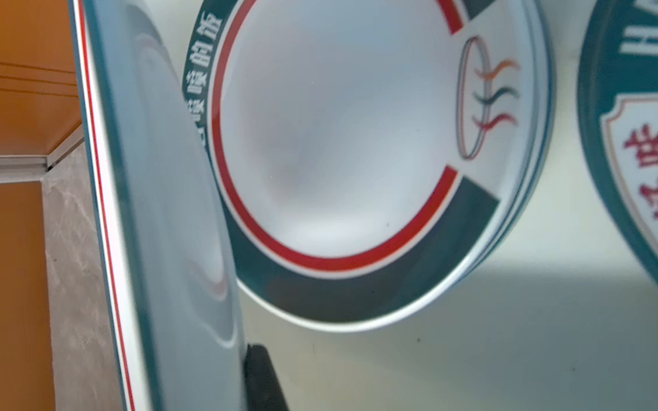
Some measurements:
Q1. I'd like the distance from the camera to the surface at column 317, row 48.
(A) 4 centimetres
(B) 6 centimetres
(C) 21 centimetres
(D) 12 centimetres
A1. C

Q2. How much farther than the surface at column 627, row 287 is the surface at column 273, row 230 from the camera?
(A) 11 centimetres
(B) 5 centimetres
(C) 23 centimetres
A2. B

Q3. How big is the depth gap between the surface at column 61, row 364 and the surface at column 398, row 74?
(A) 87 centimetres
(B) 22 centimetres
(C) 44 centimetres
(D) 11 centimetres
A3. C

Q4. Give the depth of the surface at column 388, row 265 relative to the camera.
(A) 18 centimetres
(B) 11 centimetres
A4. A

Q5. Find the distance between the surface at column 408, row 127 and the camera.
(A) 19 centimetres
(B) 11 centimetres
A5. A

